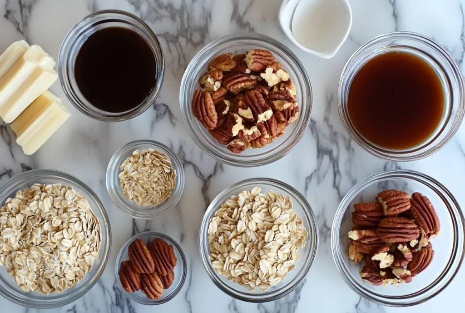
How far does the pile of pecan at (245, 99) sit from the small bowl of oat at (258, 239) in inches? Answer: 4.5
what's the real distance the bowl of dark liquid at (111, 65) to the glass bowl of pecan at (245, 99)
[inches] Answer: 4.7
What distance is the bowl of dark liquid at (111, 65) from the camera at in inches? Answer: 17.0
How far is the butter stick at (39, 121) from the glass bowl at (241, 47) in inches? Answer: 7.2
